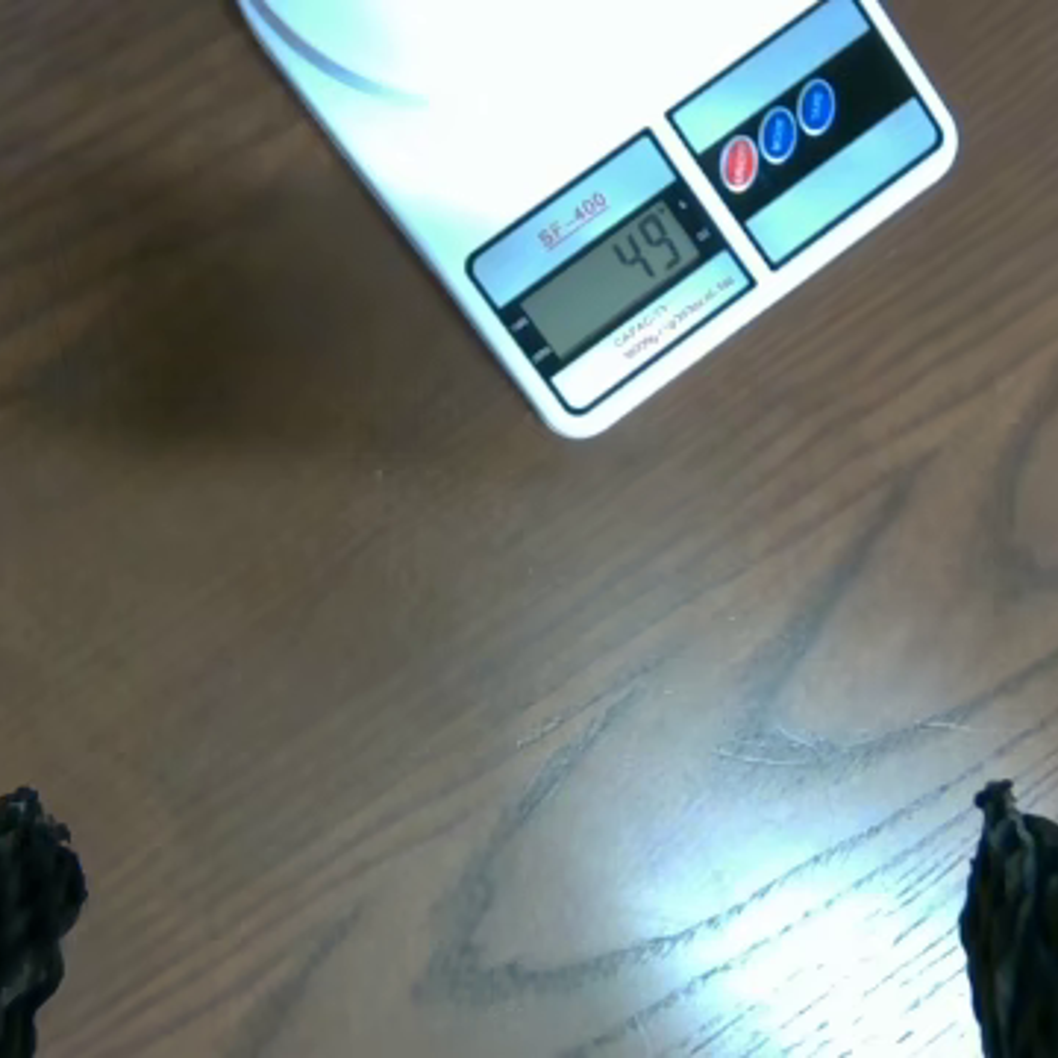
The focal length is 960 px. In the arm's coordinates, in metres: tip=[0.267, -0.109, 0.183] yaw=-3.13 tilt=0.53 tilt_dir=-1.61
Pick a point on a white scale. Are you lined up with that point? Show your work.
White scale: pixel (630, 157)
Where the gripper would land: (502, 692)
Error right in the image ≈ 0.034 m
Error up in the image ≈ 0.154 m
Image right, in the arm's axes = (cos(yaw), sin(yaw)) = (cos(-3.13), sin(-3.13)) = (-1.000, -0.012)
Image up, in the arm's axes = (-sin(yaw), cos(yaw)) = (0.012, -1.000)
Move = error right × image right + error up × image up = 0.034 × (-1.000, -0.012) + 0.154 × (0.012, -1.000) = (-0.032, -0.154) m
New position = tip + move = (0.267, -0.109) + (-0.032, -0.154) = (0.235, -0.263) m
Length of the move = √((-0.032)² + (-0.154)²) = 0.157 m
Lined up (within 0.02 m)? 0.157 ≥ 0.02, so no
